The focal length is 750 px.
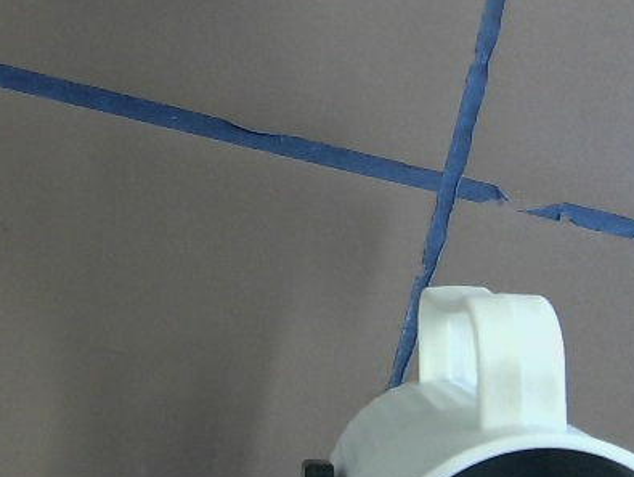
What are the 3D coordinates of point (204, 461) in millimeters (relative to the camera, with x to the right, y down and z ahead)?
(-55, 109, 363)

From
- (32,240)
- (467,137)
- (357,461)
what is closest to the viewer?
(357,461)

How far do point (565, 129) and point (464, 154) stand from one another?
0.169 ft

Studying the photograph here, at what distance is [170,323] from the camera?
0.351 m

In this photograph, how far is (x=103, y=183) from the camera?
13.32 inches

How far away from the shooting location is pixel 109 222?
1.119ft

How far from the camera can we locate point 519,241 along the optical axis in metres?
0.370

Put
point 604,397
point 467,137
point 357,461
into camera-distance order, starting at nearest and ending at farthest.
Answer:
point 357,461 < point 467,137 < point 604,397

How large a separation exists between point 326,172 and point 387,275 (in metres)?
0.058

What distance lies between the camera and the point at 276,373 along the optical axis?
1.187 feet

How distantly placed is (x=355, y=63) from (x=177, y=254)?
0.398 ft

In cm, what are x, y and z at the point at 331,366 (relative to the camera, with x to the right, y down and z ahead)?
(0.7, 6.3, 36.6)

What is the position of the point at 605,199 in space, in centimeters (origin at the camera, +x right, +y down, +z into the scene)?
(14.3, -1.9, 37.4)

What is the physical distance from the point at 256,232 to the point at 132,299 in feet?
0.216

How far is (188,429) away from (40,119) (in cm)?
16.1

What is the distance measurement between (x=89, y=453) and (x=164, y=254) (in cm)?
10.3

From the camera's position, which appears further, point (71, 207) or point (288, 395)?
point (288, 395)

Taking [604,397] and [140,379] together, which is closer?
[140,379]

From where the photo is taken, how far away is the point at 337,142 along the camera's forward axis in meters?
0.351

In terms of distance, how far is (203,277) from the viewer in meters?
0.350

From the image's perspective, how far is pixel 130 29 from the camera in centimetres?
33.1

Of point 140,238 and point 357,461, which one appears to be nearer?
point 357,461

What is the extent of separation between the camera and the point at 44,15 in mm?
325
